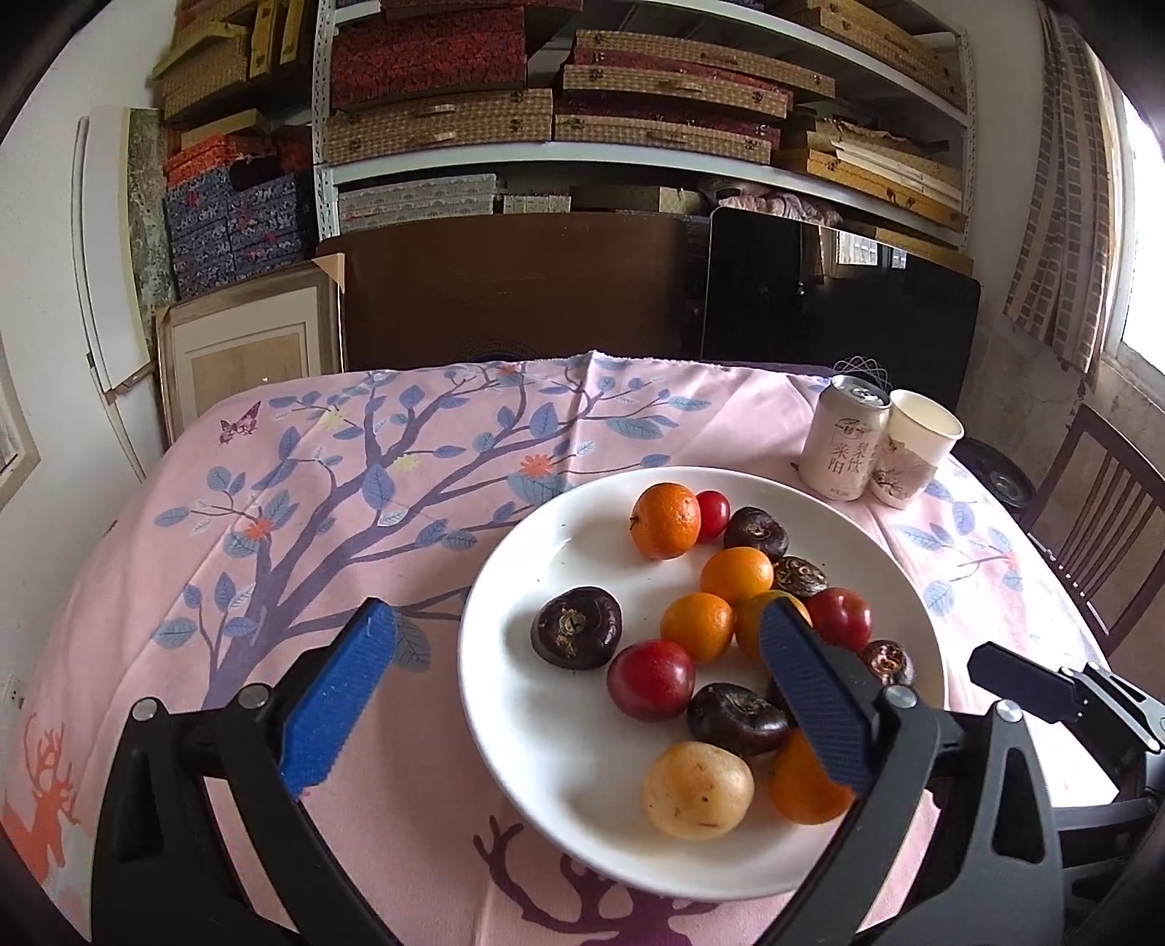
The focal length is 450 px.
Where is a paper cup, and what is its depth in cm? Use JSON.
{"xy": [913, 448], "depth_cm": 28.1}
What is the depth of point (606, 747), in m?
0.18
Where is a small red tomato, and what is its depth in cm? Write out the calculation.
Position in the image: (712, 513)
Opposite edges: (713, 490), (715, 538)
Apparent span = √((715 − 713)² + (538 − 490)²) = 48 px
Physical span ≈ 3.0 cm
Distance from the camera = focal length × physical span / apparent span = 450 × 3.0 / 48 = 28.1 cm
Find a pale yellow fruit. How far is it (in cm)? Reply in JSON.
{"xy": [698, 789], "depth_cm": 12.7}
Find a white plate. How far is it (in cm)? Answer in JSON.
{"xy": [553, 741], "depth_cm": 17.6}
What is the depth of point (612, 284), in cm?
97.8
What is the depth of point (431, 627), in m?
0.23
